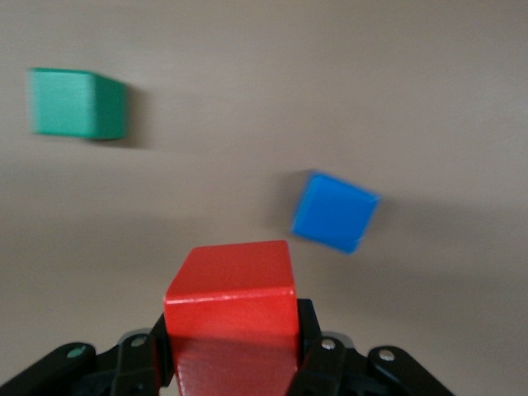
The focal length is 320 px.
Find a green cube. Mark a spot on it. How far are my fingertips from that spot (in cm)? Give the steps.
Where the fingertips would meet: at (245, 315), depth ≈ 16.4 cm
Green cube: at (78, 102), depth ≈ 23.6 cm
Ahead = object depth − fingertip depth = 23.6 − 16.4 = 7.2 cm
Right of the fingertips ≈ -12.9 cm
Down from the fingertips ≈ -13.2 cm
Total distance = √(ahead² + right² + down²) = √(7.2² + (-12.9)² + (-13.2)²) = 19.8 cm
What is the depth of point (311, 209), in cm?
23.9
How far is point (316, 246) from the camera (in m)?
0.30
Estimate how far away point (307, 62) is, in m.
0.27
